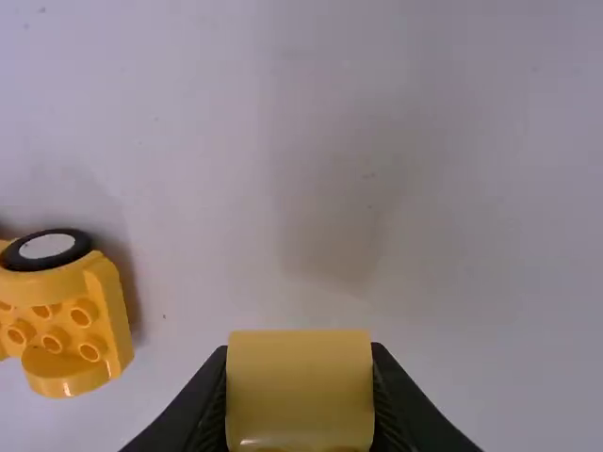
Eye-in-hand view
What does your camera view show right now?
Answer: A plain pale surface with a yellow-orange toy piece at the left edge and a yellow block between my dark gripper fingers at the bottom.
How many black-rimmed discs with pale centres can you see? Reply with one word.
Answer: One
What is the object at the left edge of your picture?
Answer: It is a yellow-orange toy building piece with round studs and a black-rimmed disc on it.
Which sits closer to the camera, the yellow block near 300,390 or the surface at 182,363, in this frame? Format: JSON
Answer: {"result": "yellow block near 300,390"}
